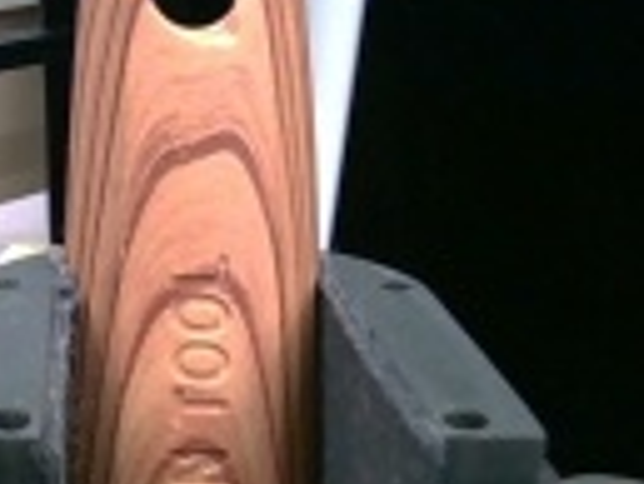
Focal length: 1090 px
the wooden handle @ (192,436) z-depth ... 4 inches.
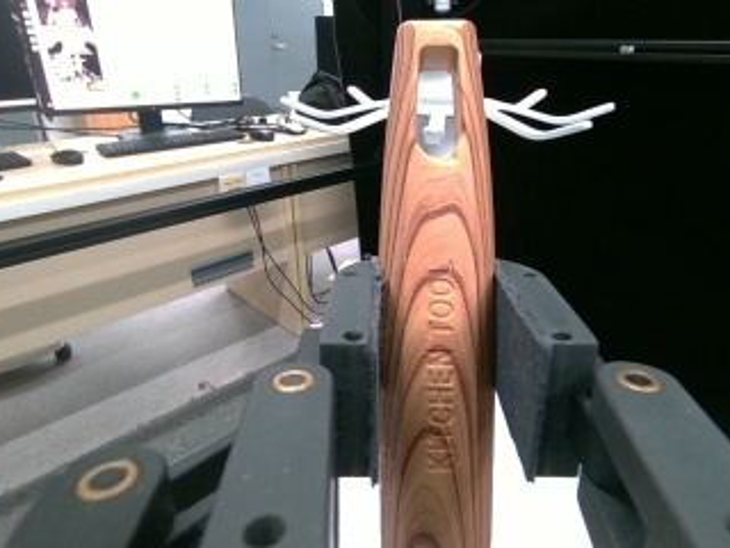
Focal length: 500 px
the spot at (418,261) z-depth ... 4 inches.
